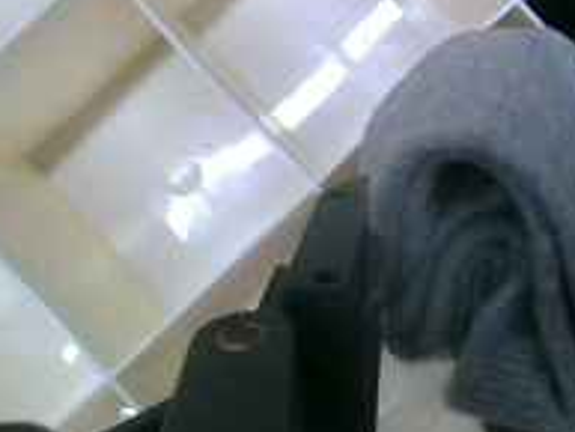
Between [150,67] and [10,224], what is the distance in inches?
2.18

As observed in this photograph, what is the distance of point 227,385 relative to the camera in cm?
6.5

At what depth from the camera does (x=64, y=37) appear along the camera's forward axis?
153 millimetres

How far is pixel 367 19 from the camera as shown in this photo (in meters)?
0.176

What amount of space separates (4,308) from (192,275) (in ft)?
0.168

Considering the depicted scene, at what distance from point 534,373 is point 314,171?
0.363 feet

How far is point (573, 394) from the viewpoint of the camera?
0.074 metres

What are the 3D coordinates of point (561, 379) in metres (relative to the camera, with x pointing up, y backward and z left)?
(-0.020, -0.075, -0.033)

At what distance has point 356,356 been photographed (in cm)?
7.4

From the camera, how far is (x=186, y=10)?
0.598ft

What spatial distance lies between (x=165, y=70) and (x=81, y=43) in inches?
1.11

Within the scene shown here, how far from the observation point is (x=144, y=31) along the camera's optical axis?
17.5 centimetres

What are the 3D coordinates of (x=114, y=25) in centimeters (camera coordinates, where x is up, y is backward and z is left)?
(4.6, -16.2, 4.0)

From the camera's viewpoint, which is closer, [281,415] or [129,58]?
[281,415]

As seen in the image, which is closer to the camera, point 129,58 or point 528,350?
point 528,350

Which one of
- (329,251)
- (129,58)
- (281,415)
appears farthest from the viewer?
(129,58)

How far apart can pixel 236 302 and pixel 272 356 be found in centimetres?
11.6

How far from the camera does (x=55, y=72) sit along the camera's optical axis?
164mm

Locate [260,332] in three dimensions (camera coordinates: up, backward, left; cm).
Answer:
(-1.3, -7.3, 0.3)

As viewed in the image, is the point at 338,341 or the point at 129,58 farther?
the point at 129,58

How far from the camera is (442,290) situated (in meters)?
0.084

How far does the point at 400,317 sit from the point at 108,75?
127mm

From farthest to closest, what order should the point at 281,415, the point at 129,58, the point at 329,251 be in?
the point at 129,58 → the point at 329,251 → the point at 281,415
